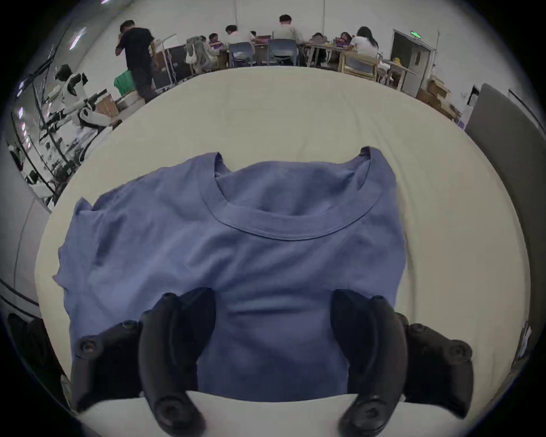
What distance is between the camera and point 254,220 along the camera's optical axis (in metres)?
0.145

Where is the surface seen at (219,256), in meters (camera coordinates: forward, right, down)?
(0.141, -0.049, 0.035)

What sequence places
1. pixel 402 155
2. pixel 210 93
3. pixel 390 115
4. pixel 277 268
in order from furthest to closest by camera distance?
pixel 210 93 → pixel 390 115 → pixel 402 155 → pixel 277 268

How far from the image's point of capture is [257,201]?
6.09 inches

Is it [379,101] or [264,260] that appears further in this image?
[379,101]

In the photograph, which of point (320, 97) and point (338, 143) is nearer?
point (338, 143)

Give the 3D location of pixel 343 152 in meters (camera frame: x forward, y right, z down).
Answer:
(0.183, 0.089, -0.083)

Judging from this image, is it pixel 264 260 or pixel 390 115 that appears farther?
pixel 390 115

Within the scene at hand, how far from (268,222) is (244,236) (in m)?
0.025

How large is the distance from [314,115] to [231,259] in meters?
0.254

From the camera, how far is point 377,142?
0.198m

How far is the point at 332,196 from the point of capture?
15.9cm

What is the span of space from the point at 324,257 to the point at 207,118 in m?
0.302

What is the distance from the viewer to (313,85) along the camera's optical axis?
348mm

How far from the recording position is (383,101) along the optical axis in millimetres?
324

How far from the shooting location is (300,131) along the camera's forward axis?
0.206 meters

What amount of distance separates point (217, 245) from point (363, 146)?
22.2cm

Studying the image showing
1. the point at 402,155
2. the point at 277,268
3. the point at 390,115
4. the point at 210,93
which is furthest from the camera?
the point at 210,93

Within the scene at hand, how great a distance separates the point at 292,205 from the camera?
155mm

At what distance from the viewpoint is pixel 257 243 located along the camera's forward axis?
0.468 ft

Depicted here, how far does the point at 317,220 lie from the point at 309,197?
0.083 feet

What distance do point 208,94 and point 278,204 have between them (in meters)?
0.430

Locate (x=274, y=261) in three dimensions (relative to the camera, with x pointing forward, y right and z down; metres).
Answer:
(0.139, 0.001, 0.037)
